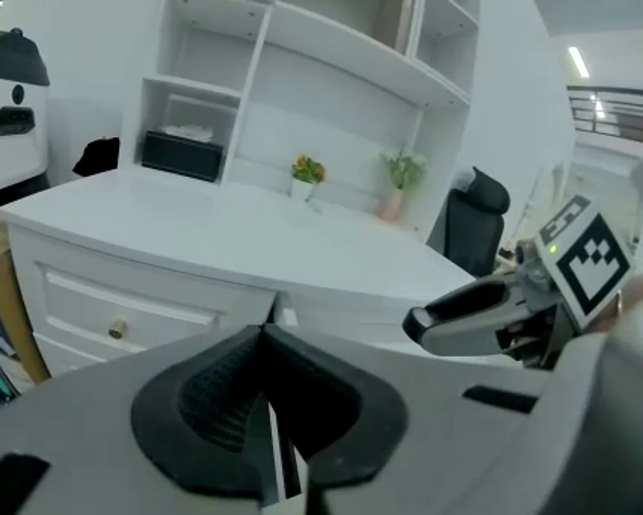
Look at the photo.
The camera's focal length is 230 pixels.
proximity winner the spot at pixel (364, 138) vs the spot at pixel (225, 73)	spot at pixel (225, 73)
proximity winner the spot at pixel (275, 212) vs the spot at pixel (353, 298)	spot at pixel (353, 298)
proximity winner the spot at pixel (255, 33) vs the spot at pixel (436, 236)	spot at pixel (255, 33)
the spot at pixel (341, 298) camera distance (m)	0.324
straight-line distance the spot at pixel (364, 138) to the spot at pixel (275, 212) (m)	0.540
